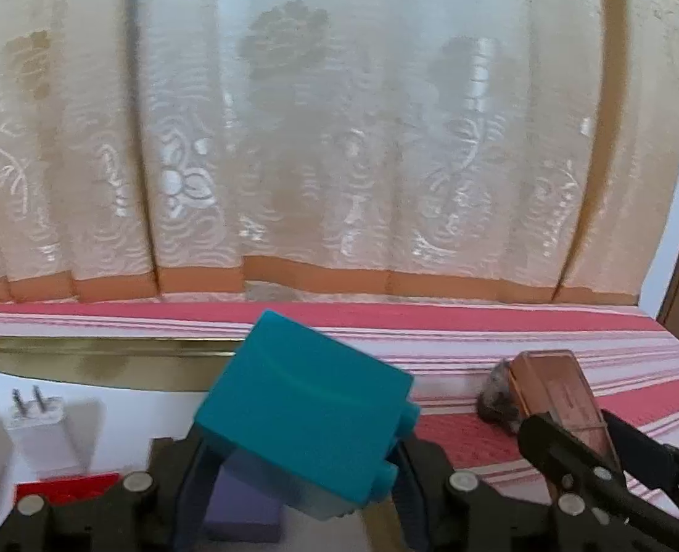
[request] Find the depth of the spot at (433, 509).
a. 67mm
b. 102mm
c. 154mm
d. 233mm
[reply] a.
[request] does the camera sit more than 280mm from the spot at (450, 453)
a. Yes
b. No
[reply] b.
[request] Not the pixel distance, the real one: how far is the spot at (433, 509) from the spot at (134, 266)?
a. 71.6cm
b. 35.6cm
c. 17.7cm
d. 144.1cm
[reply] b.
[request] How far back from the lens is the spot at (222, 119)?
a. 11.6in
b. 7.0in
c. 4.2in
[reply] a.
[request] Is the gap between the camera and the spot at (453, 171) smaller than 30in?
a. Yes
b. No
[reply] a.
